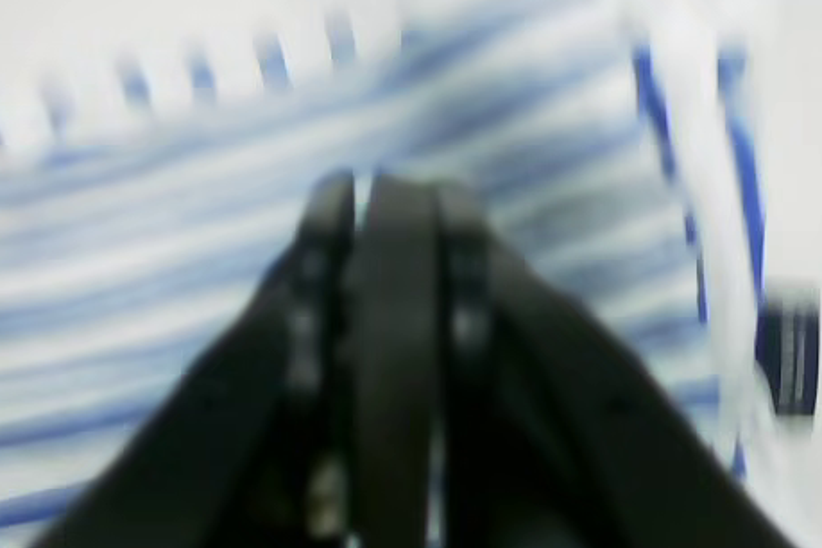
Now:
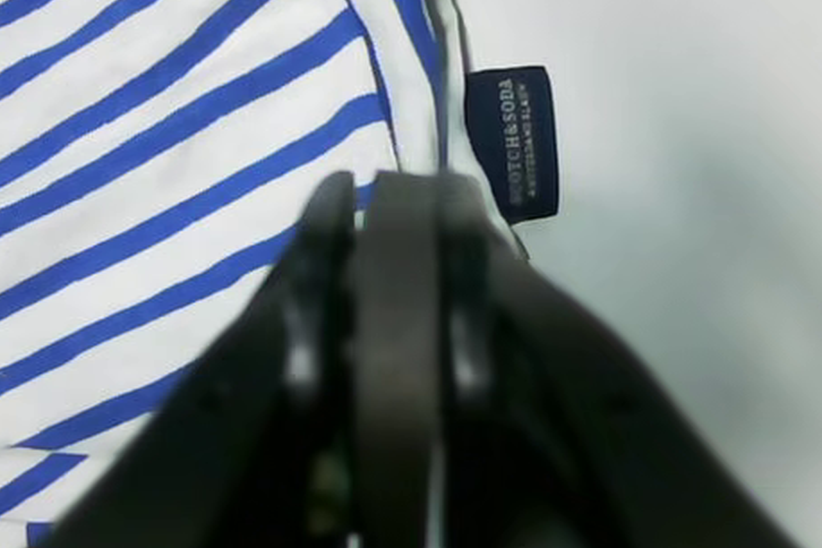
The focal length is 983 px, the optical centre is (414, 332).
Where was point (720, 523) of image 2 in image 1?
on the gripper
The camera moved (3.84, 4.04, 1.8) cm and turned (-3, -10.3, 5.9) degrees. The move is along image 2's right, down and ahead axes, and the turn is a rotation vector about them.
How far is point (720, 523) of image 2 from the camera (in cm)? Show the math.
In image 1: it moves with the camera, so can't triangulate
Depth by eye ≈ 7.2 cm
